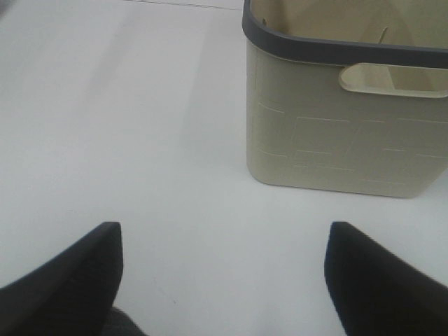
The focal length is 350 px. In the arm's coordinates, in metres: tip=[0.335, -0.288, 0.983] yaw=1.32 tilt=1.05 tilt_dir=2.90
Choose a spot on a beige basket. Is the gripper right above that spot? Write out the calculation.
Beige basket: at (329, 147)
Where the gripper would land: below the picture
Error right in the picture ≈ 0.104 m
Error up in the picture ≈ 0.168 m
Picture right, in the arm's axes = (cos(yaw), sin(yaw)) = (cos(1.32), sin(1.32)) = (0.248, 0.969)
Picture up, in the arm's axes = (-sin(yaw), cos(yaw)) = (-0.969, 0.248)
Move = error right * picture right + error up * picture up = 0.104 * (0.248, 0.969) + 0.168 * (-0.969, 0.248) = (-0.137, 0.142) m
Goal = tip + move = (0.335, -0.288) + (-0.137, 0.142) = (0.198, -0.146) m
Distance to move = sqrt((-0.137)^2 + 0.142^2) = 0.197 m
Lined up (within 0.02 m)? 0.197 >= 0.02, so no
